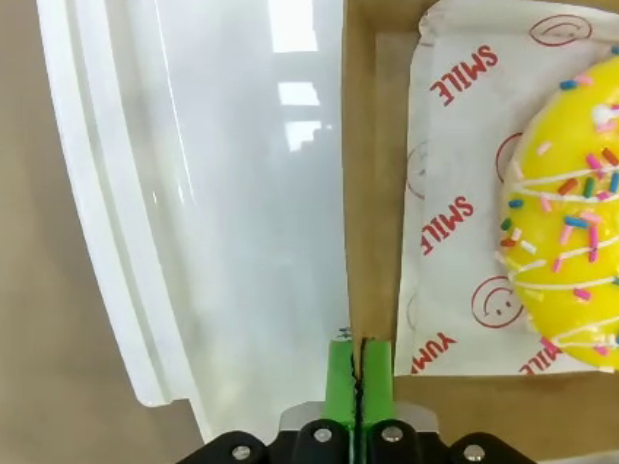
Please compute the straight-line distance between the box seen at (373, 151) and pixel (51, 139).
10.2 cm

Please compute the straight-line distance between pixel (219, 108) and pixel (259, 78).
1.4 cm

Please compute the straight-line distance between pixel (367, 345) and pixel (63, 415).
13.0 cm

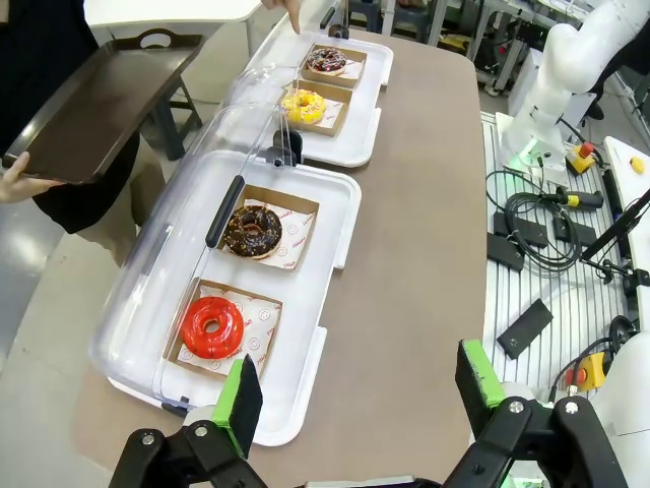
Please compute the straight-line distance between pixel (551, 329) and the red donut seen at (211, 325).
70.3 cm

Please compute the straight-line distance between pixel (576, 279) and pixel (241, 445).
92.6 cm

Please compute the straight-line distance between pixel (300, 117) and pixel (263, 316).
40.7 cm

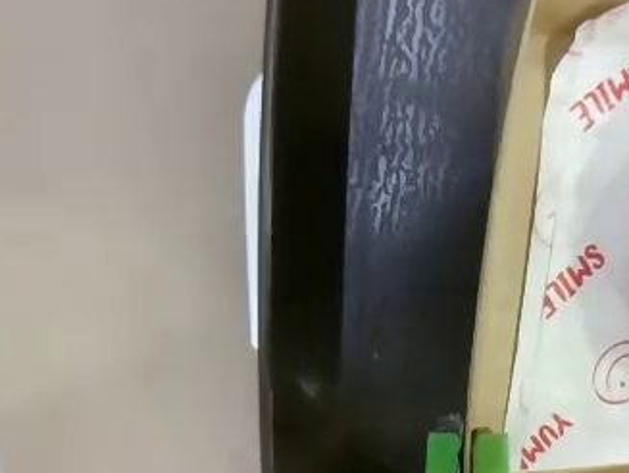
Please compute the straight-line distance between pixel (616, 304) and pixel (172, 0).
35.2 cm

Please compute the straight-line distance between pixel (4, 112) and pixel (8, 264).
10.7 cm

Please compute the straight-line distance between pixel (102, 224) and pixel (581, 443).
36.4 cm

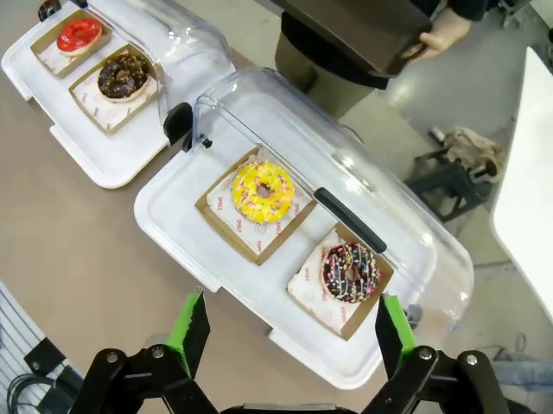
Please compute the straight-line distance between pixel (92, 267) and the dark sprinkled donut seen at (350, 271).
39.2 cm

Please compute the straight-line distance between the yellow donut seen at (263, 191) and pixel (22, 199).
40.9 cm

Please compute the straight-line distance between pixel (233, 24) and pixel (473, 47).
213.6 cm

